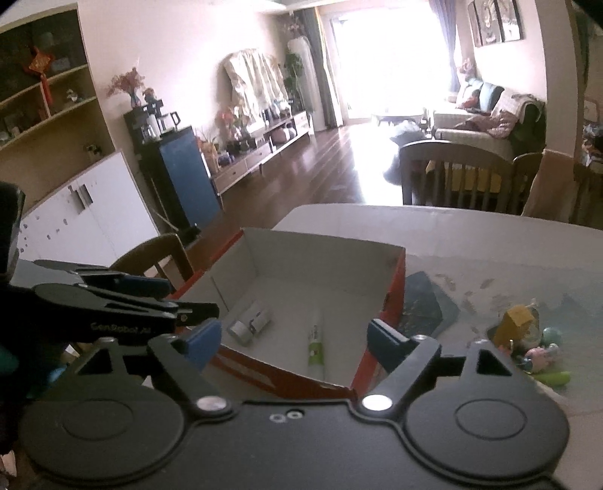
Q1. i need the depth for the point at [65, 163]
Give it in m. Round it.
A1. 1.46 meters, roughly.

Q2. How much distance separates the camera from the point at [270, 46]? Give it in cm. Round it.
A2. It's about 343 centimeters away.

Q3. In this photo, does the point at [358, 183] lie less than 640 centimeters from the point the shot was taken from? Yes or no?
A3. yes

